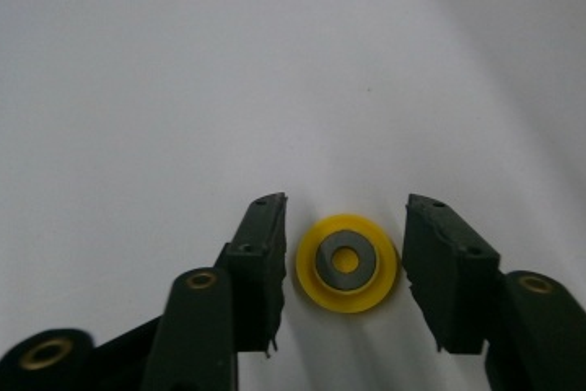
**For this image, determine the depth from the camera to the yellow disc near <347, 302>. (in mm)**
103

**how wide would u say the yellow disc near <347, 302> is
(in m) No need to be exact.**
0.03

